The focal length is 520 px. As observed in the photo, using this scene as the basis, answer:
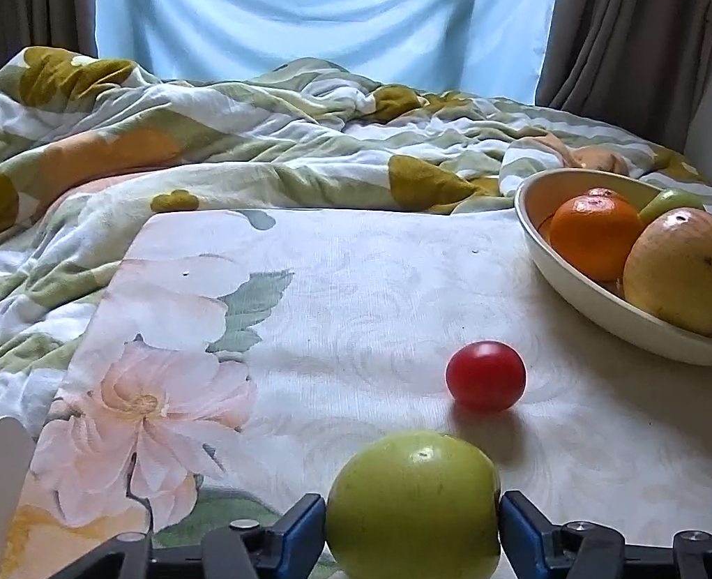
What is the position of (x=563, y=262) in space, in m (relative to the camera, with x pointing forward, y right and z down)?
(0.238, 0.099, -0.015)

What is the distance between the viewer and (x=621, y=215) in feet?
0.841

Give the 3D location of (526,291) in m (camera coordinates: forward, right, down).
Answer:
(0.275, 0.093, -0.001)

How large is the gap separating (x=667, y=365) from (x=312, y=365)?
0.180 metres

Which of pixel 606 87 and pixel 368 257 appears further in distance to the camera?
pixel 606 87

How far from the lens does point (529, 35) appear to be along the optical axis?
4.433 feet

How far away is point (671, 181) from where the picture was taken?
2.990 ft

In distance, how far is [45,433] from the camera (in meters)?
0.178

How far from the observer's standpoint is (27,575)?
132 mm

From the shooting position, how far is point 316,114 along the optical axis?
3.142 feet

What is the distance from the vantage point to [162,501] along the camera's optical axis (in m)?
0.165

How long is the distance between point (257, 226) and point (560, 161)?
2.164 ft

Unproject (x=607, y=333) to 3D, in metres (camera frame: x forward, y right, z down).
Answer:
(0.250, 0.131, 0.020)

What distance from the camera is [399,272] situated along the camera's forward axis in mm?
281

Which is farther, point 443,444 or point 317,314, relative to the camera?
point 317,314

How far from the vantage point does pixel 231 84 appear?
858mm

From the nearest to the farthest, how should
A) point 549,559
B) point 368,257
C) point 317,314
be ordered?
point 549,559
point 317,314
point 368,257

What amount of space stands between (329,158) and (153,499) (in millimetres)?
647

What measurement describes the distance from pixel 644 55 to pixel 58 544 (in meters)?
1.564

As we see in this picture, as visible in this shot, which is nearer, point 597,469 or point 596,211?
point 597,469

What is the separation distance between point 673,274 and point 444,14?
4.430ft

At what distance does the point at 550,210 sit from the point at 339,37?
121.5 cm

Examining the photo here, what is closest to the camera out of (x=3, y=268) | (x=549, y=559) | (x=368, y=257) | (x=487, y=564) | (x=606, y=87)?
(x=549, y=559)
